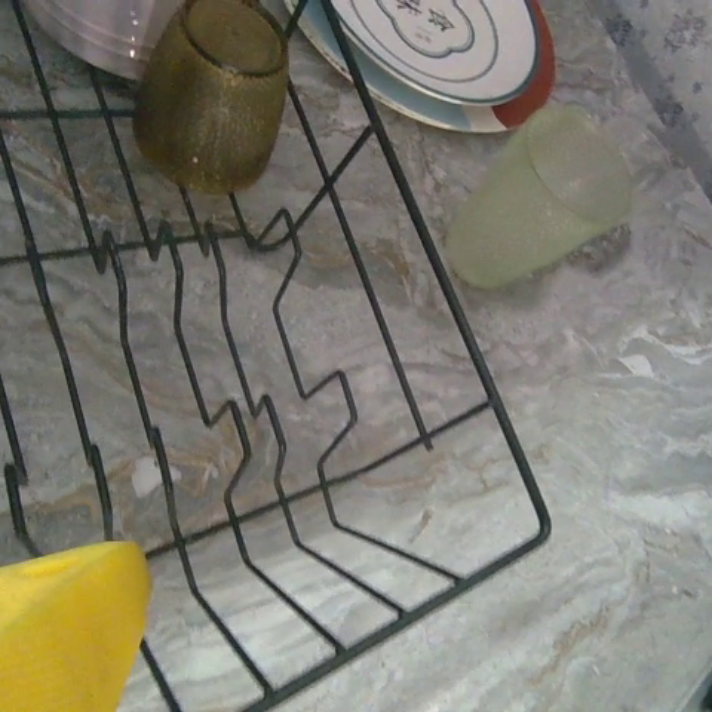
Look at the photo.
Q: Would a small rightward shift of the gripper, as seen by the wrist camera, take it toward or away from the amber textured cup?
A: away from
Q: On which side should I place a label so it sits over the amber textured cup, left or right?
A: left
